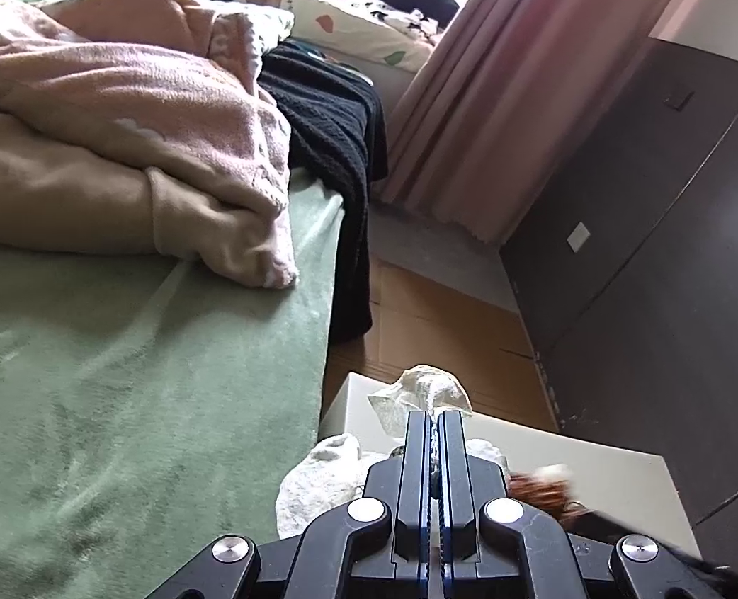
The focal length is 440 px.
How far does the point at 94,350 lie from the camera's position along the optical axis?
27.0 centimetres

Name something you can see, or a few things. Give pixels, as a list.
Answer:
- clear plastic bag (421,396)

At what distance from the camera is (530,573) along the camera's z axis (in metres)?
0.058

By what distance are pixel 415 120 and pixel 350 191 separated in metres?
0.939

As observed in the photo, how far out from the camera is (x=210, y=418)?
0.923ft

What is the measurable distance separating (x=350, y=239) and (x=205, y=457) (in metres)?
0.515

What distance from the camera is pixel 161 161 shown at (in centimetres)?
34.3

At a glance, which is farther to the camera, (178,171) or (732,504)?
(732,504)

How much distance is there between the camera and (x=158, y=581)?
0.603ft

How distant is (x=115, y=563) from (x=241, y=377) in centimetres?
17.3

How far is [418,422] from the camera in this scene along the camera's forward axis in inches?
4.78

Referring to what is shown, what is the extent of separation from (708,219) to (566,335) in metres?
0.570

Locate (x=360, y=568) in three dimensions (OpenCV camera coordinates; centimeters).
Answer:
(-0.3, 4.9, 6.9)

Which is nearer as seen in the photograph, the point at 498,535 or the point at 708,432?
the point at 498,535

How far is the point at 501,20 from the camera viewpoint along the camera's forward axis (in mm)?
1188

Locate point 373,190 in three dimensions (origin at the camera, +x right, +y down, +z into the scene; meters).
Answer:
(0.012, -0.414, 1.620)

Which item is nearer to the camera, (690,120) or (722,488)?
(722,488)

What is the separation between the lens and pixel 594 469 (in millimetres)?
397
